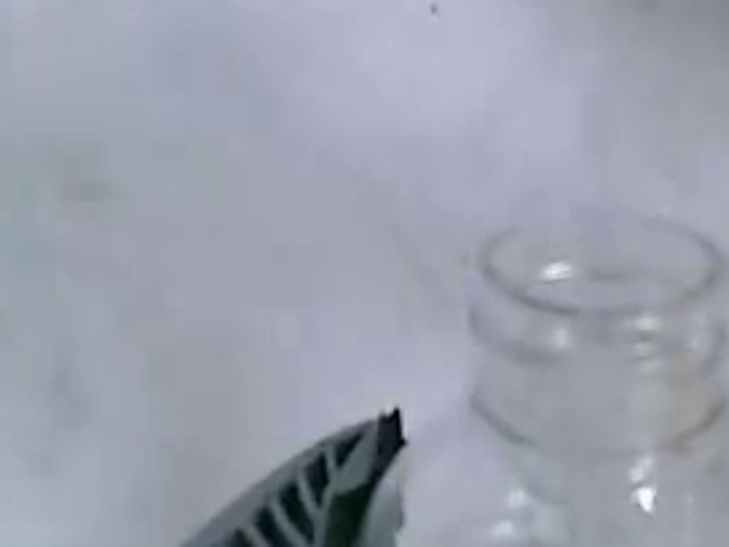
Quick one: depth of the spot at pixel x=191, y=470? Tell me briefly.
From where the picture was taken, the spot at pixel x=191, y=470 is about 0.16 meters away.

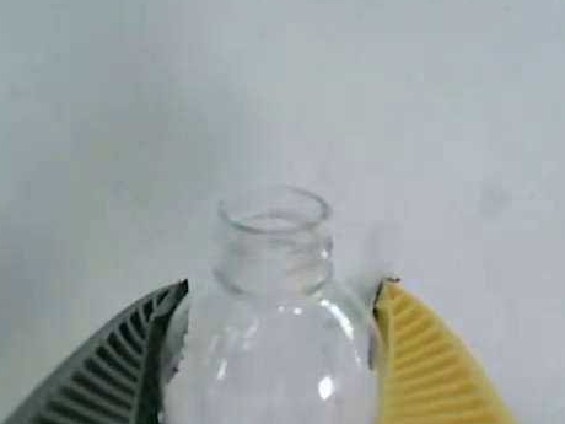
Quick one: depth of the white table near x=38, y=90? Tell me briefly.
From where the picture was taken, the white table near x=38, y=90 is about 0.26 meters away.

